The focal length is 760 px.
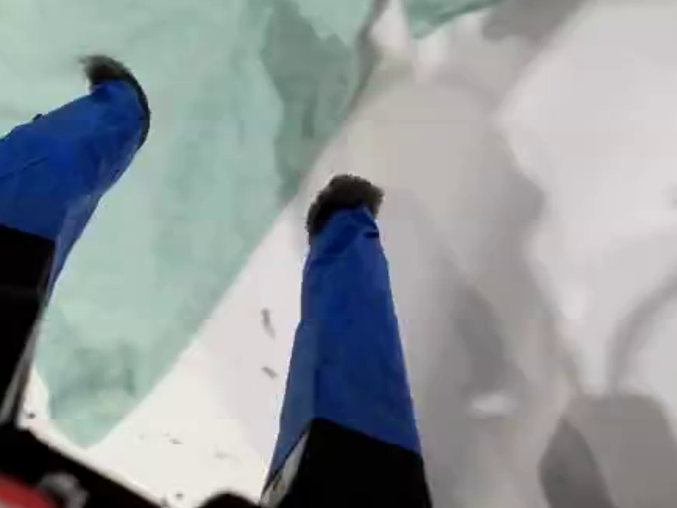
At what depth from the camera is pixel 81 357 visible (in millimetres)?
304

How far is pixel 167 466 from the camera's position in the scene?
0.31 m

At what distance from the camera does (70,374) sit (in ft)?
1.01

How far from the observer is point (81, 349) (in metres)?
0.30

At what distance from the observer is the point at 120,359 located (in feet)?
0.98
